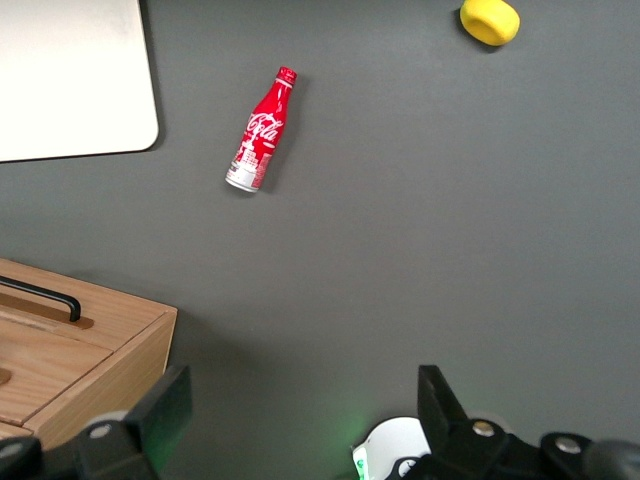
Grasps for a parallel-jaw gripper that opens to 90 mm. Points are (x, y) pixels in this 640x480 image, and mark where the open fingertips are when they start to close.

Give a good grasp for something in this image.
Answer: [[245, 119], [287, 140]]

